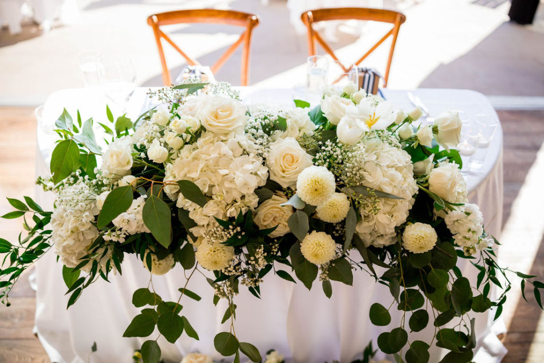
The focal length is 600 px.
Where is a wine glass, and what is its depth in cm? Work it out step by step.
Location: (117, 79)
Opposite edges: (113, 56), (123, 113)
Size in the image = √((123 − 113)² + (113 − 56)²) = 58 px
True size ≈ 16.0 cm
Distance from the camera = focal length × true size / size in the image = 600 × 16.0 / 58 = 165.5 cm
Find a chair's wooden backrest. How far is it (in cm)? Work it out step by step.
Location: (205, 19)
Opposite edges: (153, 31), (250, 37)
Size in the image = √((250 − 153)² + (37 − 31)²) = 97 px
True size ≈ 38.1 cm
Distance from the camera = focal length × true size / size in the image = 600 × 38.1 / 97 = 235.7 cm
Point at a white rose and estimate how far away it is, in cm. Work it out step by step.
Location: (287, 161)
Opposite edges: (283, 187), (290, 137)
Size in the image = √((290 − 283)² + (187 − 137)²) = 50 px
True size ≈ 9.3 cm
Distance from the camera = focal length × true size / size in the image = 600 × 9.3 / 50 = 111.6 cm
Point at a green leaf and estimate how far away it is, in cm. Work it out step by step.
Location: (158, 220)
Opposite edges: (150, 196), (167, 247)
Size in the image = √((167 − 150)² + (247 − 196)²) = 54 px
True size ≈ 9.5 cm
Distance from the camera = focal length × true size / size in the image = 600 × 9.5 / 54 = 105.6 cm
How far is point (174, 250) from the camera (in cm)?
118.2
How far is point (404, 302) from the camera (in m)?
1.175
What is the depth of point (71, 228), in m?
1.109
